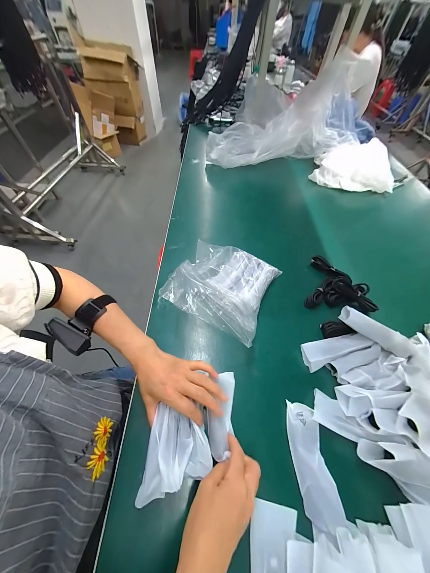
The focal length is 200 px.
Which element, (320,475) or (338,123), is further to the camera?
(338,123)

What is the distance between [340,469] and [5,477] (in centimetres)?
46.6

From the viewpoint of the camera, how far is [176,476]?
0.851 feet

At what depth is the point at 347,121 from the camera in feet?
2.703

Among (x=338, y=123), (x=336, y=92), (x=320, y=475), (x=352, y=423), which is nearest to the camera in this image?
(x=320, y=475)

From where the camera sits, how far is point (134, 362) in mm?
319

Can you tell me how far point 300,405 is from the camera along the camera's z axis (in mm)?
340

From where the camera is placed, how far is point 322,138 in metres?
0.826

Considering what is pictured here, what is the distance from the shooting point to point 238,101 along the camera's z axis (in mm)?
1287

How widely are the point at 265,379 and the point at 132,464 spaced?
255mm

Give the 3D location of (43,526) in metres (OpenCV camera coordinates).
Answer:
(-0.178, 0.249, 0.202)

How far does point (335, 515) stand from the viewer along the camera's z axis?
0.841ft

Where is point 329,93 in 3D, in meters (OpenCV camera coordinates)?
(0.433, -0.726, 0.736)

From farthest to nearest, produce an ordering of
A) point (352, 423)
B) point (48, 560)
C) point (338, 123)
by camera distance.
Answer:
point (338, 123)
point (352, 423)
point (48, 560)

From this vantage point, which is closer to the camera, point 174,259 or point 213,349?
point 213,349

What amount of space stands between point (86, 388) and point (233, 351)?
0.830 feet

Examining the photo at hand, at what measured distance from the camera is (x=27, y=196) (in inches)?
60.27

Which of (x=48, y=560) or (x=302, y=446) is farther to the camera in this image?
(x=302, y=446)

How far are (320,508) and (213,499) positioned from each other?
0.160 meters

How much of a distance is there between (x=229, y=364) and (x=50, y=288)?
0.338 metres

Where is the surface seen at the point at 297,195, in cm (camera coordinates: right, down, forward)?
(36.2, -39.9, 85.6)

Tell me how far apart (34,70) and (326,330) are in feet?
7.946

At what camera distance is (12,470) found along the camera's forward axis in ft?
0.557
